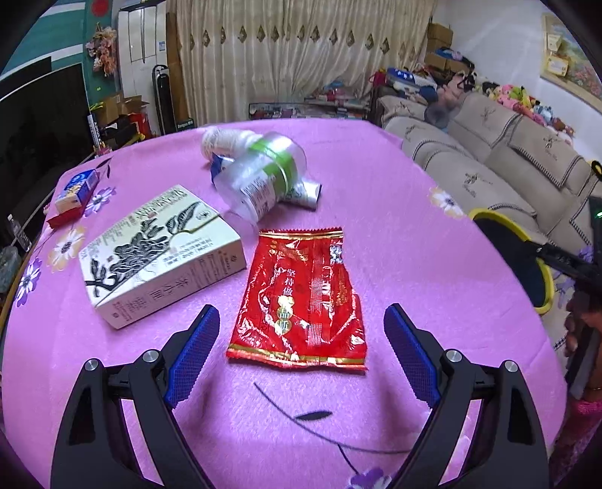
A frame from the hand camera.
Q: Not the length, the width: how wide is the red foil packet at (300, 316), in mm?
A: 75 mm
